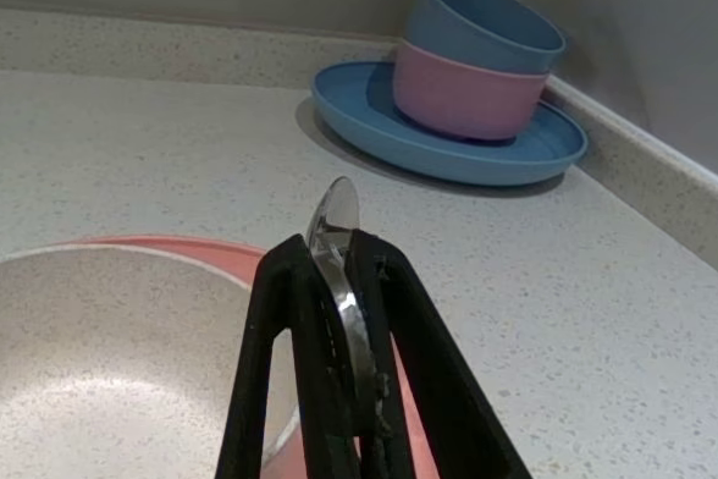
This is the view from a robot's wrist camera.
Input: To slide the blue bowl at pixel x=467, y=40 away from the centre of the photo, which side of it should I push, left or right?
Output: left
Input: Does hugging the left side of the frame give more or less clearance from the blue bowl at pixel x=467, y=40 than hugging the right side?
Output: more
